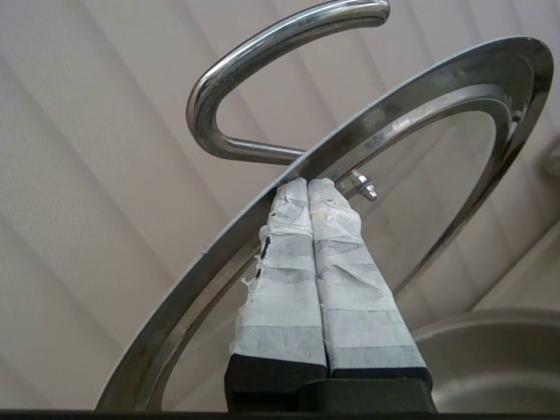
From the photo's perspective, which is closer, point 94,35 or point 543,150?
point 94,35

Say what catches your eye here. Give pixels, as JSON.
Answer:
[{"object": "handle", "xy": [263, 53]}]

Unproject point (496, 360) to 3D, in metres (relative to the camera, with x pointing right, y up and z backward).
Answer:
(0.209, -0.145, -0.366)

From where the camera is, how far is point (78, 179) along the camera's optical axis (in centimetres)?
30.2

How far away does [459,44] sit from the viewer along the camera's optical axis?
43.1cm

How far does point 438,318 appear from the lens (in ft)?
1.643

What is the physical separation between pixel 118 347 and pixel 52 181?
6.20 inches

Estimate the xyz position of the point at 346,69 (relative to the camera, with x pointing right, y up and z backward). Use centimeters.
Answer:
(6.6, 13.9, -38.1)

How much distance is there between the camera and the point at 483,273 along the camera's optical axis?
1.702 feet

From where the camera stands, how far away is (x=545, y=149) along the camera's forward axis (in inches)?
20.67

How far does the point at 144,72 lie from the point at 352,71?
0.199m

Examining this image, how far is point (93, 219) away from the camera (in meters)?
0.312

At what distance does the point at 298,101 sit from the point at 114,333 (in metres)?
0.274

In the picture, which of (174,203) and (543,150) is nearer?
(174,203)

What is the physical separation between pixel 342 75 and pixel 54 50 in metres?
0.250

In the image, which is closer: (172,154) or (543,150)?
(172,154)

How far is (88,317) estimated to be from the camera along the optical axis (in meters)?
0.324

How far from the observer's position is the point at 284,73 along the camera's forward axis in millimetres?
356
